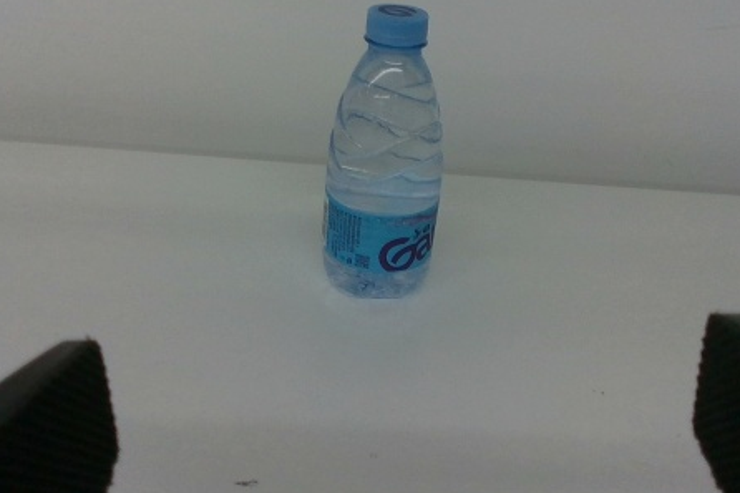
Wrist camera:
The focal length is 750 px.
Prompt: Give me the depth of the bottle seen at (384, 156). [cm]
Response: 38.6cm.

Prompt: Next: overall length of the bottle seen at (384, 156). [cm]
Response: 16.1cm.

Prompt: Set the gripper width for the bottle seen at (384, 156): how wide is it in cm?
Response: 6.1cm.

